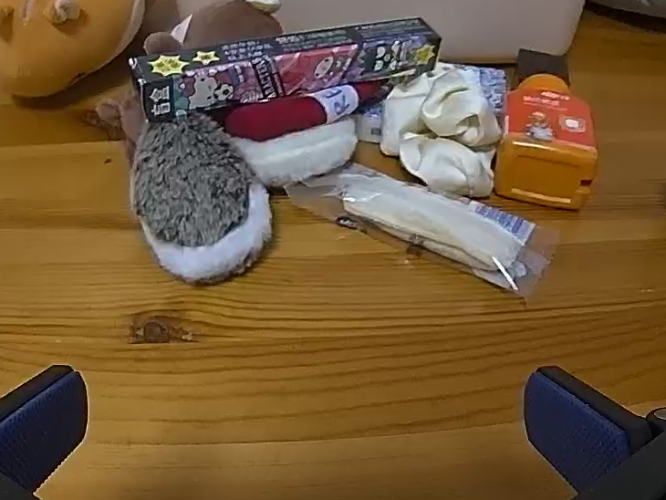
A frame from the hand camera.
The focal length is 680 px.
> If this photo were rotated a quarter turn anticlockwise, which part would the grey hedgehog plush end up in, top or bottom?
Bottom
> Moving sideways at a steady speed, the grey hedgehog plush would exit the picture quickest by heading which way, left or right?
Left
